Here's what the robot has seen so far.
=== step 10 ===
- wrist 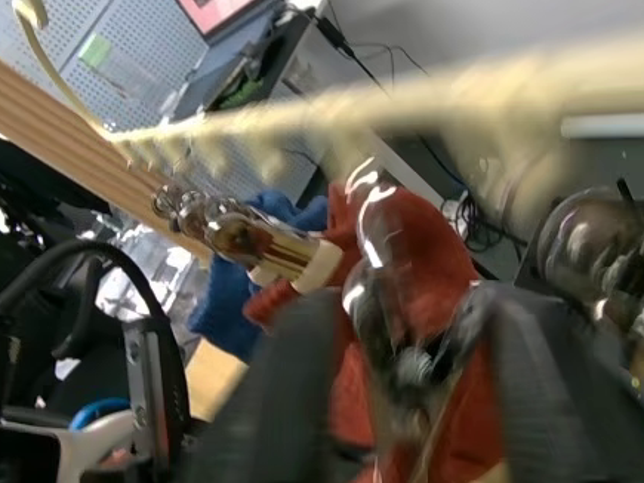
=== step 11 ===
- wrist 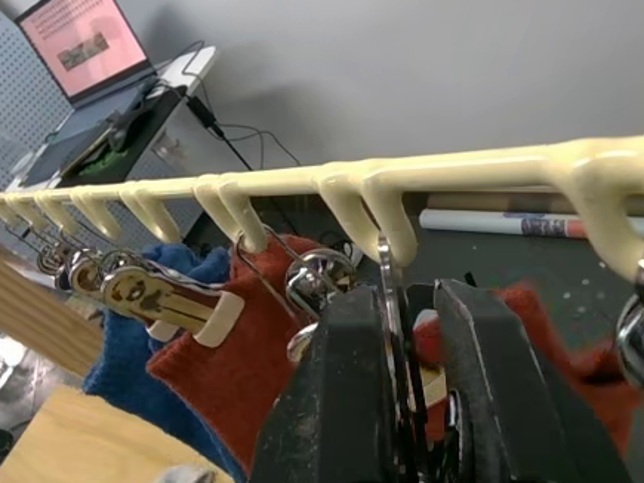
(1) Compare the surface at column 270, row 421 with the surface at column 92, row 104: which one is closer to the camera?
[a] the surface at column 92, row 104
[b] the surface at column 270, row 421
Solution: [b]
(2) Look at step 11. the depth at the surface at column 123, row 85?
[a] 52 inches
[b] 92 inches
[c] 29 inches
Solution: [a]
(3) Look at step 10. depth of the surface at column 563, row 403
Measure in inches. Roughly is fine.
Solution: 3 inches
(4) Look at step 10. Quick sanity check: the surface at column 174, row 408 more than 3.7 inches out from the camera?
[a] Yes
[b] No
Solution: [a]
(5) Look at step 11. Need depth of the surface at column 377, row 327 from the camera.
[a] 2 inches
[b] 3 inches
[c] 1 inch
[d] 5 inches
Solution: [b]
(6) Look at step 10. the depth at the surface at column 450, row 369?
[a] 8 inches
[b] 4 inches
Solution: [b]
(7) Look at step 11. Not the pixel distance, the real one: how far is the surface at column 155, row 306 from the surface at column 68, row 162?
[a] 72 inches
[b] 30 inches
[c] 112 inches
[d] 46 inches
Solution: [d]
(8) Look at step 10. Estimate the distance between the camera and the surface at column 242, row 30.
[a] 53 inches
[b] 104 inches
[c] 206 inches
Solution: [a]
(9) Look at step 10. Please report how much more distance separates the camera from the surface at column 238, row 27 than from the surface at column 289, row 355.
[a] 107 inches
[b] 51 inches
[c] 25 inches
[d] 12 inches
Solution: [b]
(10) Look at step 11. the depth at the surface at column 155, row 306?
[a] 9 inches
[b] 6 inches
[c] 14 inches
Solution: [b]
